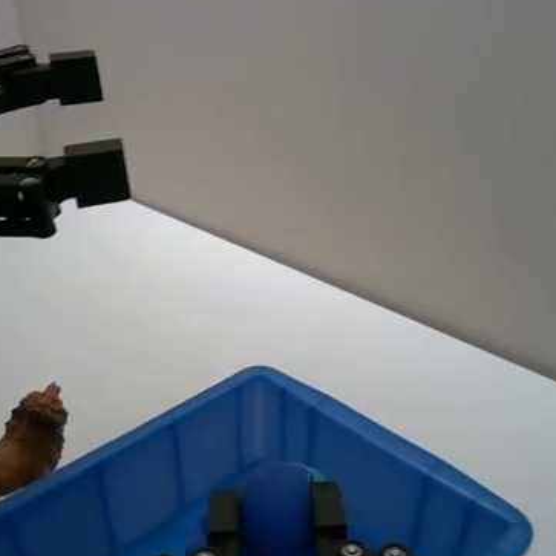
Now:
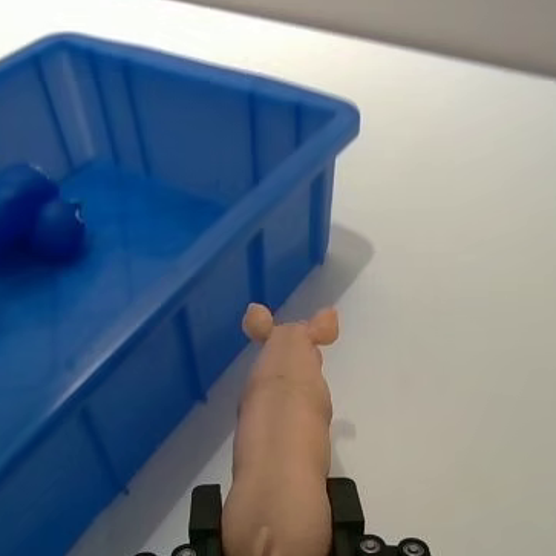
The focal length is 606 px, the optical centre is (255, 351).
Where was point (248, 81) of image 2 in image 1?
[426, 463]
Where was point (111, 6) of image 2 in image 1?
[286, 289]
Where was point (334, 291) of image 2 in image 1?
out of view
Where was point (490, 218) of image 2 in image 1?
out of view
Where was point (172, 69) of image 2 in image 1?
[356, 431]
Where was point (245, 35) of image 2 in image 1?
[404, 342]
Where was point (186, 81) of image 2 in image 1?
[367, 445]
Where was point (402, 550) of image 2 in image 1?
on the gripper
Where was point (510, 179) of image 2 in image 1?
out of view
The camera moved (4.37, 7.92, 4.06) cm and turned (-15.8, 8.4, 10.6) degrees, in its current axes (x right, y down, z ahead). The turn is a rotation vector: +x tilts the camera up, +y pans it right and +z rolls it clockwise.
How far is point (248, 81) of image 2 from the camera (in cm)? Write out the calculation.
In image 1: (426, 463)
Lens distortion: small
Corrected for the turn = (426, 463) rotated by (15.8, -8.4, -10.6) degrees = (334, 270)
Parallax in y = 270 − 81 = 189 px
Pixels from centre = 270 − 351 = -81 px
Depth = (focal length × move down − pixels from centre × move ahead) ÷ parallax = (606 × 7.92 − (-81) × 4.06) ÷ 189 = (4799.52 − (-328.86)) ÷ 189 = 5128.38 ÷ 189 = 27.1 cm
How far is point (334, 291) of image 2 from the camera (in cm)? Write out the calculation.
In image 1: out of view, so can't triangulate
Depth by eye ≈ 27.9 cm
